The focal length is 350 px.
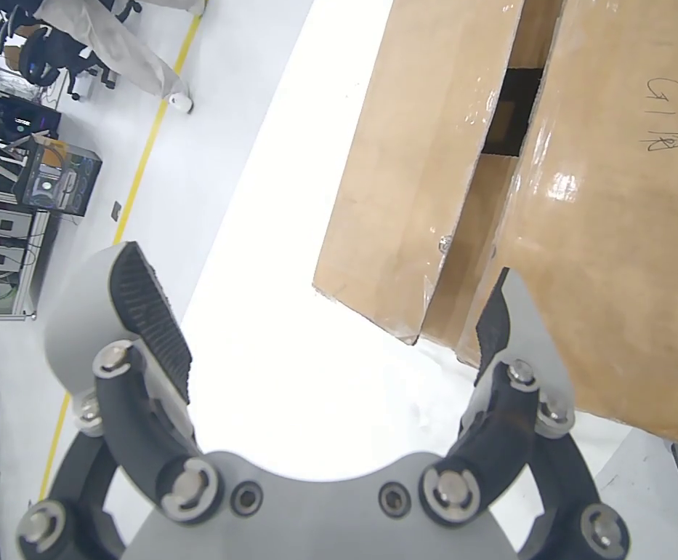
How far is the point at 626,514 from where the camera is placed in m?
0.749

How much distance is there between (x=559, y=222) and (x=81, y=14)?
2.104 metres

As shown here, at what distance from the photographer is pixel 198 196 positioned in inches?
67.37

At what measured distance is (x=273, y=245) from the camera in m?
0.531

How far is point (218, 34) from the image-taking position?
5.660 ft

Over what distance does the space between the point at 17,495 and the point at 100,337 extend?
4.426 metres

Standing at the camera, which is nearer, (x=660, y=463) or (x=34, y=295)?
(x=660, y=463)

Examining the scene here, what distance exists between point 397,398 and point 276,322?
0.206m

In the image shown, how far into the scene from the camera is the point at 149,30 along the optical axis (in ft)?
7.092

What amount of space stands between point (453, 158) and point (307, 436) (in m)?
0.414

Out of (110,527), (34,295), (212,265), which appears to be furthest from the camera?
(34,295)

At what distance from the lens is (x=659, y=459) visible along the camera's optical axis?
0.724m

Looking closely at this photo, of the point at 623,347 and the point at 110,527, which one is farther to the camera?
the point at 623,347

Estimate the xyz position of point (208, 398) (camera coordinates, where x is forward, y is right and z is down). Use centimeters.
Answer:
(59.4, -22.4, 20.2)

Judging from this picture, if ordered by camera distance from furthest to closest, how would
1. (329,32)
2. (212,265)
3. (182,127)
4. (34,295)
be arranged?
(34,295) → (182,127) → (212,265) → (329,32)

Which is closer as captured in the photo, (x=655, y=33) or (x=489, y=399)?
(x=489, y=399)

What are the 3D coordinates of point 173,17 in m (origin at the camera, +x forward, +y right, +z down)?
(2.008, -1.065, -1.682)

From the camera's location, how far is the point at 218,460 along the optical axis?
0.213 ft

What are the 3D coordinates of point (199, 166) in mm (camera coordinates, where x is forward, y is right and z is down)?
(1730, -725, -590)

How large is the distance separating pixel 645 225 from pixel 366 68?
407 millimetres

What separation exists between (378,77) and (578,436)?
1.145 feet

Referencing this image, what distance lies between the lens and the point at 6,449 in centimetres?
313.5

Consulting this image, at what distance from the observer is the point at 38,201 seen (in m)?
2.327
